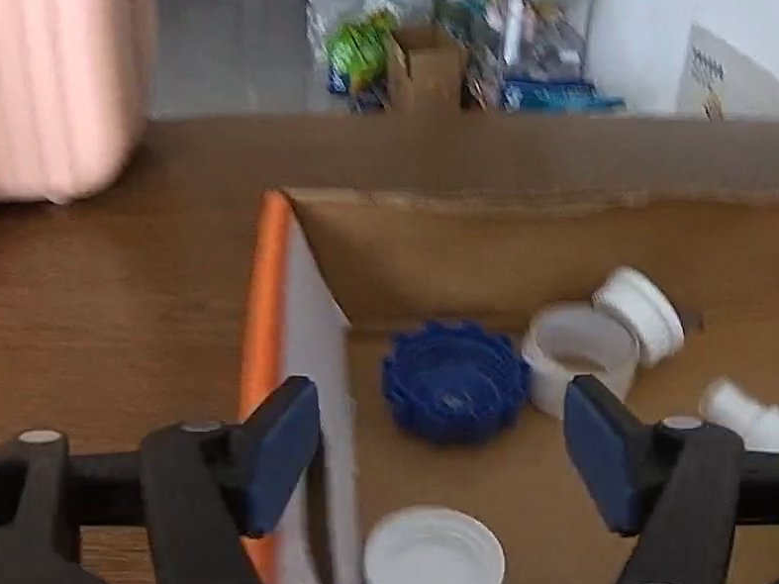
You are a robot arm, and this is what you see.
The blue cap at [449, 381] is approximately 53 mm in width.
